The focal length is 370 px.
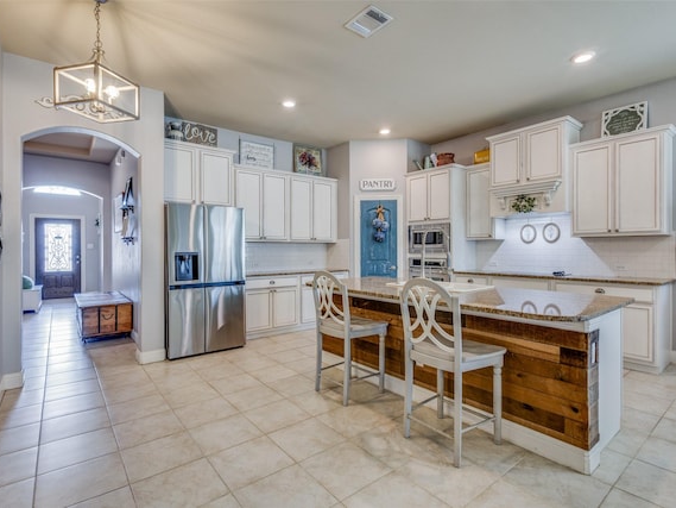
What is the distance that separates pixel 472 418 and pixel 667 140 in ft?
10.8

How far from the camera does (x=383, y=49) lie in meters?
3.13

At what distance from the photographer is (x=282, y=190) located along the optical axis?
17.7 feet

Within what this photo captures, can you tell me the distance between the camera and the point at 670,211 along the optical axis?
364 cm

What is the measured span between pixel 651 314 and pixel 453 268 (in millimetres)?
2079

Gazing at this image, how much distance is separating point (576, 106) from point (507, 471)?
414cm

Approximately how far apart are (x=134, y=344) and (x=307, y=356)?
236 centimetres

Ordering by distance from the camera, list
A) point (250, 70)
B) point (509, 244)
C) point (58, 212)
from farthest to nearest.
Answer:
point (58, 212)
point (509, 244)
point (250, 70)

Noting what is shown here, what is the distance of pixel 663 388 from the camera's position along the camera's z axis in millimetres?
3142

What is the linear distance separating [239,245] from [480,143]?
3639 mm

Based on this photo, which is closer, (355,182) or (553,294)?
(553,294)

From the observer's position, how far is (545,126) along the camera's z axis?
13.6ft

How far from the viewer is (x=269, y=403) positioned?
9.42 feet

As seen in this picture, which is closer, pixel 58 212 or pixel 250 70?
pixel 250 70

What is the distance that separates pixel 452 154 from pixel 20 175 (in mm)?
4967

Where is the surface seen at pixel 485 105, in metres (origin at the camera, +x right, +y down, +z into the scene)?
(1.73, -1.75, 4.34)

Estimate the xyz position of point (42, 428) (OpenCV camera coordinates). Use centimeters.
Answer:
(-203, 120, 250)

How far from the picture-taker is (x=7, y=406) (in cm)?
283

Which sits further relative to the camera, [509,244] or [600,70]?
[509,244]

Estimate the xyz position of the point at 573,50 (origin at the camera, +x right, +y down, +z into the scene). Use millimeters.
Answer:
(2004, -1731, 3150)

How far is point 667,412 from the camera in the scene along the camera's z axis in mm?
2698

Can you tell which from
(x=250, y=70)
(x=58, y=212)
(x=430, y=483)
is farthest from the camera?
(x=58, y=212)

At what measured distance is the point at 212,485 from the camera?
1.89 m
